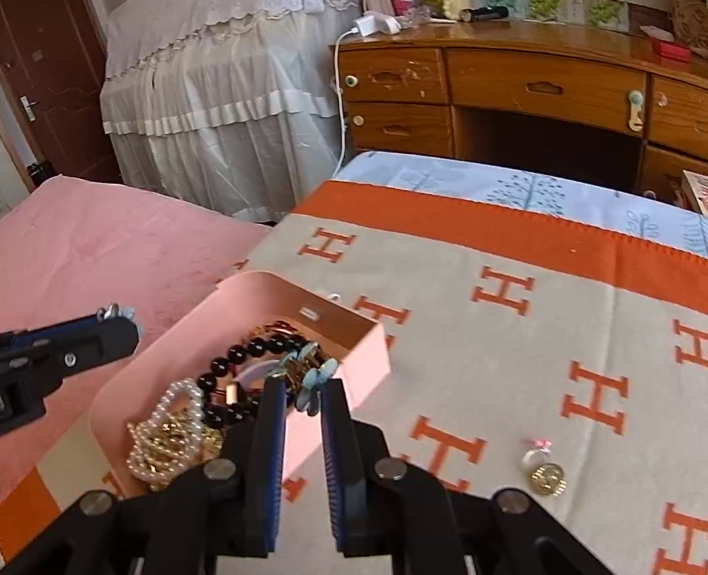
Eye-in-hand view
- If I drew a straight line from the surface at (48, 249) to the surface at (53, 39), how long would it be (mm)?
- 2445 millimetres
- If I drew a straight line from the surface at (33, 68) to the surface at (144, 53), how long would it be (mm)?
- 1511 millimetres
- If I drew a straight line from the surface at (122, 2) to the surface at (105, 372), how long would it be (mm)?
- 2845 millimetres
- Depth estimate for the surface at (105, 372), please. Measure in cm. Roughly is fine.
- 49 centimetres
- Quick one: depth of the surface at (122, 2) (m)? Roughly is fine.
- 1.94 metres
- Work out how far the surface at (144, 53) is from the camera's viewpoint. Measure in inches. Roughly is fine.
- 56 inches
